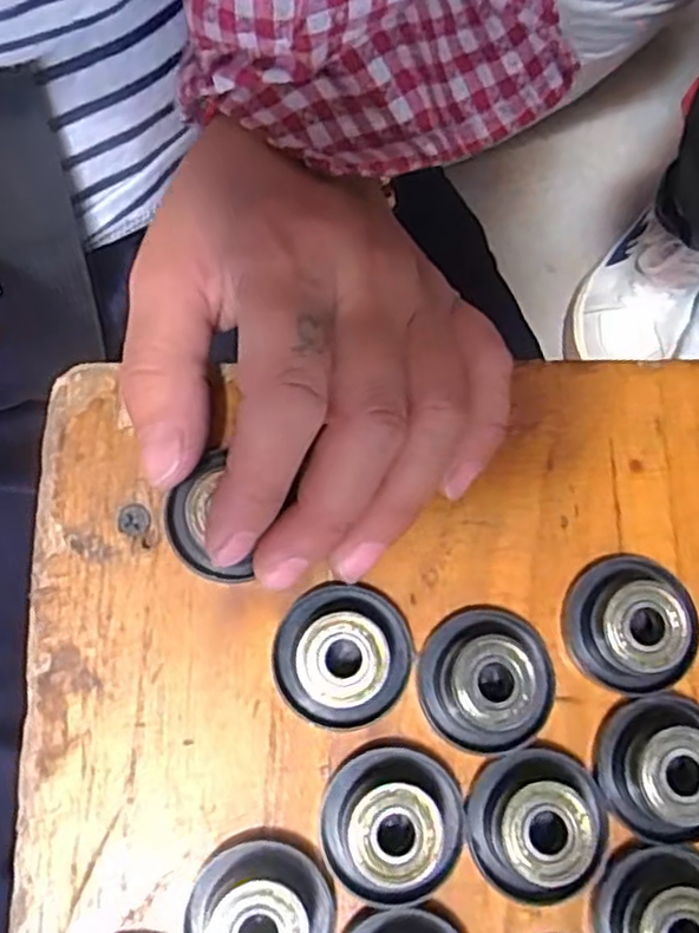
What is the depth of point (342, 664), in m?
0.18
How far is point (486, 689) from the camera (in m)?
0.18
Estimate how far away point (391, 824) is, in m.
0.17
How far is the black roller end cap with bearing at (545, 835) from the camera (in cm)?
17.9
